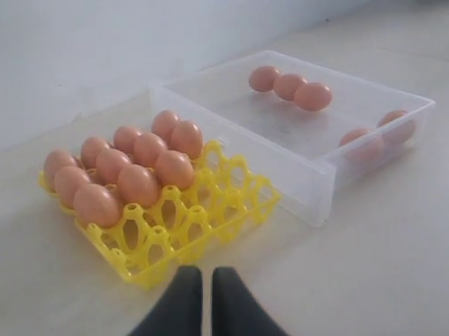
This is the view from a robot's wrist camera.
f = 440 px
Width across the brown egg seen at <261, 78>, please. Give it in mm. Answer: 36 millimeters
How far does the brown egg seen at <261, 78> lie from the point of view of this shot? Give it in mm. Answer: 650 millimeters
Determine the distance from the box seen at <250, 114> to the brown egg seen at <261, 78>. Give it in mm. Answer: 78 millimeters
